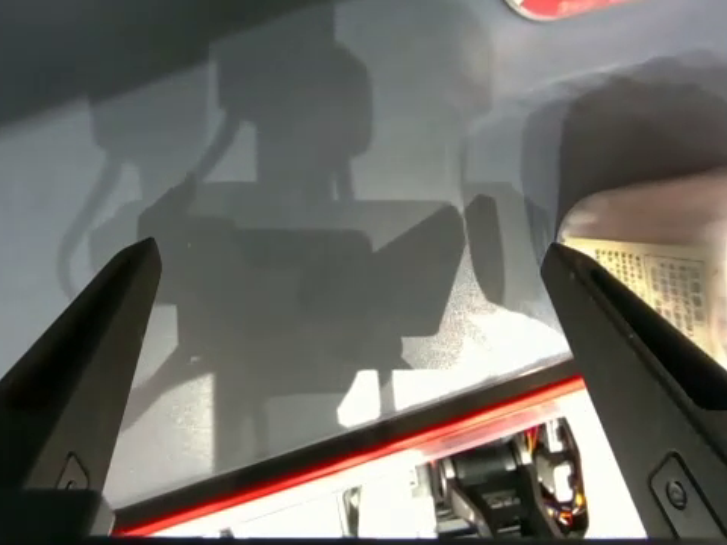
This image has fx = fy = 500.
| the spot at pixel column 270, row 32 depth (from camera) (m) | 0.150 |
| distance camera to the spot at pixel column 692, row 417 (m) | 0.082 |
| estimated depth of the spot at pixel column 209, row 164 (m) | 0.151 |
| range to the spot at pixel column 164, row 507 (m) | 0.157 |
| depth to the spot at pixel column 197, row 359 (m) | 0.154 |
